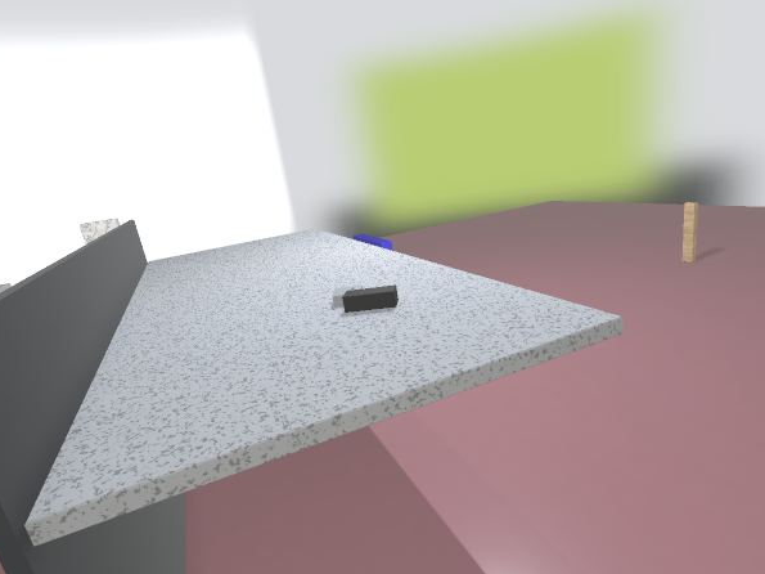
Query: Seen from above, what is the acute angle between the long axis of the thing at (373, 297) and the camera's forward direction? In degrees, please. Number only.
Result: 81
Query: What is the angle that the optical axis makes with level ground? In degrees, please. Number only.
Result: 15
